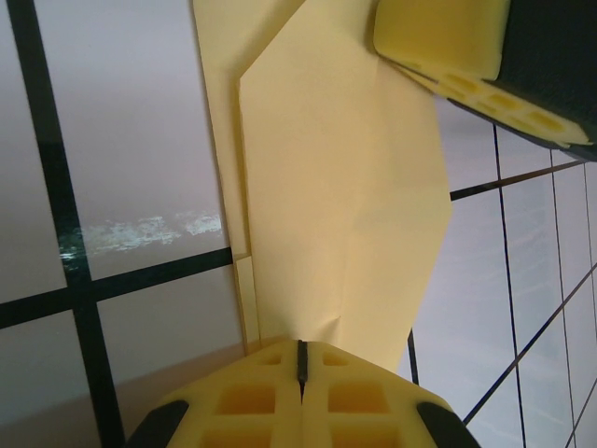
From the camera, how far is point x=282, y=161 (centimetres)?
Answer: 9.5
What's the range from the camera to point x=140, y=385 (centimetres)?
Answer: 7.3
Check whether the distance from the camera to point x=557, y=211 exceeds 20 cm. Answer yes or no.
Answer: Yes.
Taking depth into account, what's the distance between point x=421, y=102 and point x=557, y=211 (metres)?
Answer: 0.195
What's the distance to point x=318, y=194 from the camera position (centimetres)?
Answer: 10.4
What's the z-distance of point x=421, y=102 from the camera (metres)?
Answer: 0.139
